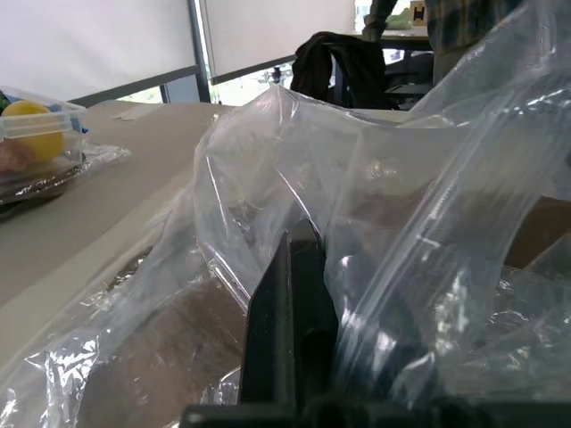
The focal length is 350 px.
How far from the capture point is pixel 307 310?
6.2 centimetres

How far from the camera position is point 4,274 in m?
0.294

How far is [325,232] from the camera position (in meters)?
0.082

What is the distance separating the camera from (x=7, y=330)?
236 mm

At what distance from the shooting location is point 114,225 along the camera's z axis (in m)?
0.345

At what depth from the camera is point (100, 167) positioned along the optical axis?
18.17 inches

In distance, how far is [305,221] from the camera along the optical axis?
3.50 inches

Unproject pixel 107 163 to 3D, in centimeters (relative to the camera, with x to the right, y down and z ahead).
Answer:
(-23.9, -7.0, 46.7)

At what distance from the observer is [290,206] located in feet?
0.336

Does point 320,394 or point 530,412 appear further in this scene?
point 320,394

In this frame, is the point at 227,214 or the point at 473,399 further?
the point at 227,214

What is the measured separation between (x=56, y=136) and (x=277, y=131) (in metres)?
0.381

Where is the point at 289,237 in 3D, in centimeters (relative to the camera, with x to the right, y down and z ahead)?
(0.1, 0.5, 7.8)

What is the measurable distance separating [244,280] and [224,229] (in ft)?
0.071

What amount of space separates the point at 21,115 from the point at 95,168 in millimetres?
102

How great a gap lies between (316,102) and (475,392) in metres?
0.104

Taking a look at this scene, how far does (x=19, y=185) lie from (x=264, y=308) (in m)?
0.415

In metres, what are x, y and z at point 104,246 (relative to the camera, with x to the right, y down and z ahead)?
(-0.164, 0.028, 0.316)

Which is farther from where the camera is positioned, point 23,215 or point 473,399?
point 23,215

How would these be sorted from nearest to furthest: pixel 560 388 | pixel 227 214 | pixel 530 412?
pixel 530 412
pixel 560 388
pixel 227 214

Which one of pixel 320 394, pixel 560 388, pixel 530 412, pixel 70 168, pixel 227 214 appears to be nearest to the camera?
pixel 530 412

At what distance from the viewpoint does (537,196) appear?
0.086 metres
